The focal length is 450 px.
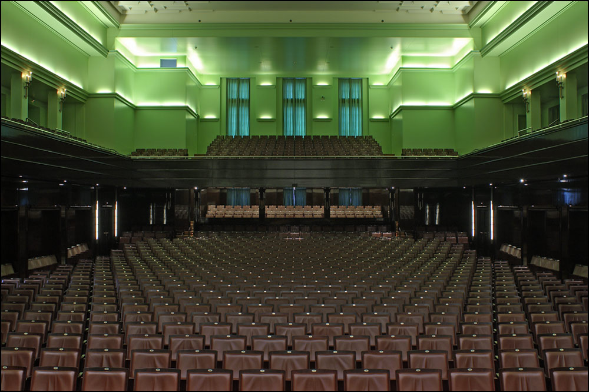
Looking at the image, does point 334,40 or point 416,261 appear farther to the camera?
point 334,40

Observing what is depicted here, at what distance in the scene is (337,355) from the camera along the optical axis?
484 centimetres

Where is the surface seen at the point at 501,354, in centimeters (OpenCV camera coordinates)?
(232, 177, 499)

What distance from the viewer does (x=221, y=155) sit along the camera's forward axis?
21125mm

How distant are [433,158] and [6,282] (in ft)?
53.2

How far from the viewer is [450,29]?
21281mm

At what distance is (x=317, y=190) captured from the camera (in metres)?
23.8

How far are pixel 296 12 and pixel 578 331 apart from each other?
18.4 meters

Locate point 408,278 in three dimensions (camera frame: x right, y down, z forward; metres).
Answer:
(2.58, 1.87, 10.09)

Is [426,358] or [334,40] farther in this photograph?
[334,40]

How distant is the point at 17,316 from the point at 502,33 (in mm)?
19577

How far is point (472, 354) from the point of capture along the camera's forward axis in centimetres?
489

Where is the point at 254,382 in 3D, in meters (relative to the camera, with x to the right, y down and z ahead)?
(-0.37, 1.74, 4.16)

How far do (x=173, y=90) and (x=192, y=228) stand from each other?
8023 mm

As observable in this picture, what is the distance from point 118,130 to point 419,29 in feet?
50.0

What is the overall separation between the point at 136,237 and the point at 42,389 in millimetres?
15464

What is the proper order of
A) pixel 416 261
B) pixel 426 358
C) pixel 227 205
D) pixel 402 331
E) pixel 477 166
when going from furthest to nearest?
pixel 227 205 → pixel 477 166 → pixel 416 261 → pixel 402 331 → pixel 426 358

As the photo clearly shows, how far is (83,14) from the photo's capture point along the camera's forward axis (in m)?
18.7

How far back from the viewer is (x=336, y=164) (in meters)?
20.0

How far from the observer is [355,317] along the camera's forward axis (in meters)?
6.68

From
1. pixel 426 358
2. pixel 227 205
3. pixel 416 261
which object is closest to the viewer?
pixel 426 358

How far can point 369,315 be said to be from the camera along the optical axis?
264 inches

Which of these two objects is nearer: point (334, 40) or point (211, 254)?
point (211, 254)
